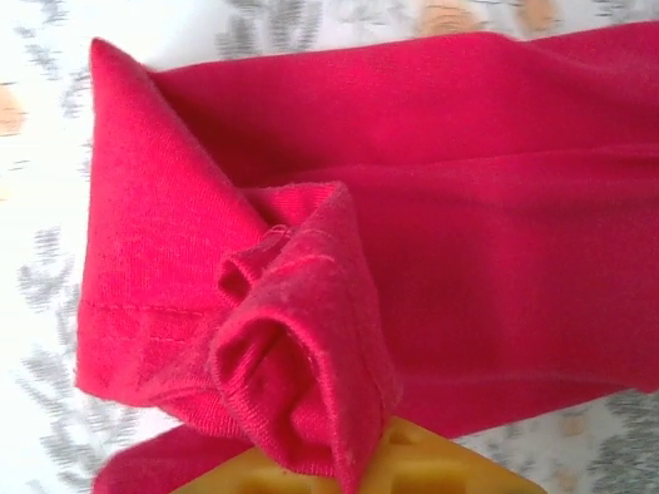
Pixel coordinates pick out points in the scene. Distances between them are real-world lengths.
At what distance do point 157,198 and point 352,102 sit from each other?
0.10 meters

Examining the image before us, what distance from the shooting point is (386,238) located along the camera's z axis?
184 millimetres

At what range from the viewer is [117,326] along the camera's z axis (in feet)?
0.34

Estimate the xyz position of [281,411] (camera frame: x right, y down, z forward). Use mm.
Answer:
(-6, 22, 66)

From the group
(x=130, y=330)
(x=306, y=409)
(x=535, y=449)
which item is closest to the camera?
(x=306, y=409)

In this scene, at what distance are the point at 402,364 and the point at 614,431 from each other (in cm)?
12.2

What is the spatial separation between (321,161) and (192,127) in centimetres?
4.6

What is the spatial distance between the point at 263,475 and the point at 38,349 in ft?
0.47

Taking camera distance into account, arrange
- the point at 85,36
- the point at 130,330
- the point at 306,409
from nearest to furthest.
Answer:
the point at 306,409, the point at 130,330, the point at 85,36

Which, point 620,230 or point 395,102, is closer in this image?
point 395,102

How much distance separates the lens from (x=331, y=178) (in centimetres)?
17.7

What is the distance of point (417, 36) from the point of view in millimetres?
184

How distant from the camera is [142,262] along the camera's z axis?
103 mm

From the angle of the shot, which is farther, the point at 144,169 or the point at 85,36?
the point at 85,36

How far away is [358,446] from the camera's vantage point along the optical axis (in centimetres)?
6.8

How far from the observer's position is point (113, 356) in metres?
0.10

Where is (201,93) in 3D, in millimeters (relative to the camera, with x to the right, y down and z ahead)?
(-44, -52, 169)

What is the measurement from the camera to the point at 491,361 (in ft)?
0.64

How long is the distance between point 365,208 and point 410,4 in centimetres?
7.8

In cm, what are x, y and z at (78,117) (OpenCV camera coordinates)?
(-8.5, -4.4, 16.9)

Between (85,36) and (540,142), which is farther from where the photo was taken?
(540,142)

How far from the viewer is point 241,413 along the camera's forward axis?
62 mm

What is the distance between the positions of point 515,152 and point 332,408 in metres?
0.16
